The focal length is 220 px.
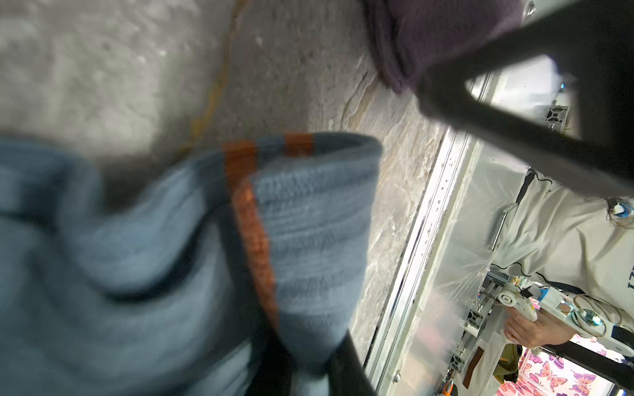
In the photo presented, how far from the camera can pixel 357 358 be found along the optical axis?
62 mm

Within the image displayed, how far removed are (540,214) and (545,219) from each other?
20mm

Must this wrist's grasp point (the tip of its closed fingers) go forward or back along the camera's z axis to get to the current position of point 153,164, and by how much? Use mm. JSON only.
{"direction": "back", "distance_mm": 42}

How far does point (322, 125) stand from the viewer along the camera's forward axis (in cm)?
8.2

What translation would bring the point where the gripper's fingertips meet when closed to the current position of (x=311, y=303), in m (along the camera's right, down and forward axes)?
(0.001, -0.022, -0.036)

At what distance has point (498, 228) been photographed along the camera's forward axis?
424 millimetres

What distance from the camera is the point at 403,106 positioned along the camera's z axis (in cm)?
11.4

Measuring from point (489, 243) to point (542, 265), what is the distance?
19.22 inches

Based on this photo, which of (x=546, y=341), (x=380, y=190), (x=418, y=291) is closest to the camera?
(x=380, y=190)

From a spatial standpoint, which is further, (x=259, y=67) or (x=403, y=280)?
(x=403, y=280)

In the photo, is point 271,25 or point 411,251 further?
point 411,251

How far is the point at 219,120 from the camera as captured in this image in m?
0.059

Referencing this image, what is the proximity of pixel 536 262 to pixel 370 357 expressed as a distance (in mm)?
860

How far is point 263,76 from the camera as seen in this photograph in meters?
0.063

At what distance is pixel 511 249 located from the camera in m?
0.711

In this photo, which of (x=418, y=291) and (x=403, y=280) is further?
(x=418, y=291)

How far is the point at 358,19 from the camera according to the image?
0.079m

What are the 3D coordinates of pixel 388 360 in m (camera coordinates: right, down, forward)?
(0.075, 0.159, 0.217)

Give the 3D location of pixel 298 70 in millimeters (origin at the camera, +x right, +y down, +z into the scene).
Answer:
(-4, -34, 70)

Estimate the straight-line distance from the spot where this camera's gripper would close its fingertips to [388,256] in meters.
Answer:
0.082

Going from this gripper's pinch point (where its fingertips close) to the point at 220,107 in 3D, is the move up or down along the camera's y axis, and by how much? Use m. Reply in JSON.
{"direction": "up", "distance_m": 0.070}

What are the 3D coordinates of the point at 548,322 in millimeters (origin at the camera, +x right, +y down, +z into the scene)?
(643, 348, 605)

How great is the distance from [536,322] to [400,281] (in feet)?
2.477

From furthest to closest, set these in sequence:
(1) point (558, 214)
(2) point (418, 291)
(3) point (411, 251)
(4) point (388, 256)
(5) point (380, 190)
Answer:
1. (1) point (558, 214)
2. (2) point (418, 291)
3. (3) point (411, 251)
4. (4) point (388, 256)
5. (5) point (380, 190)

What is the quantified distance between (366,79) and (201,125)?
0.217 feet

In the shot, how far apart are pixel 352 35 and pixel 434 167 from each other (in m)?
0.118

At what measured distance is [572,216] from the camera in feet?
2.175
